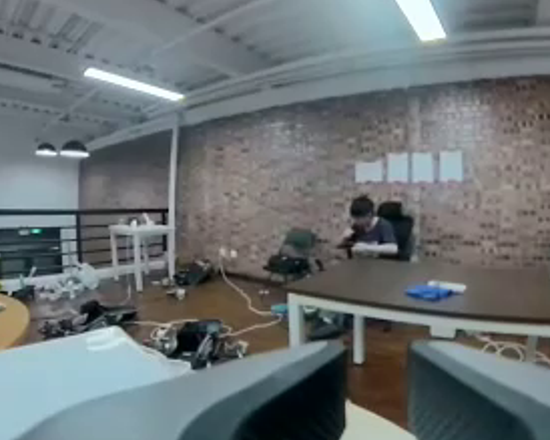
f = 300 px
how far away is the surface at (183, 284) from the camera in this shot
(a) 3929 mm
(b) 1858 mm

a

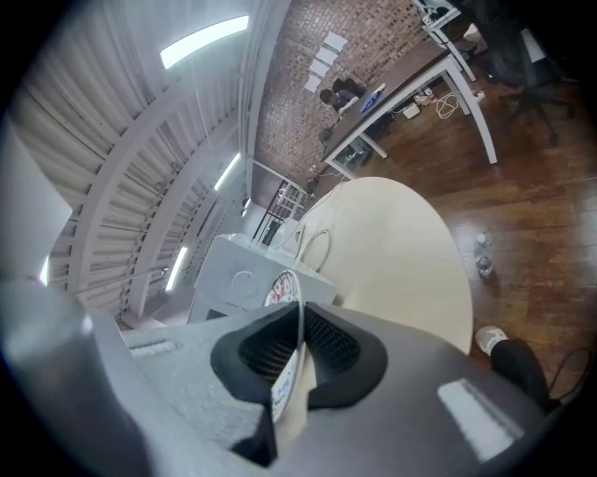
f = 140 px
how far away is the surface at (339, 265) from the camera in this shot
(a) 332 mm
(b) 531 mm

a

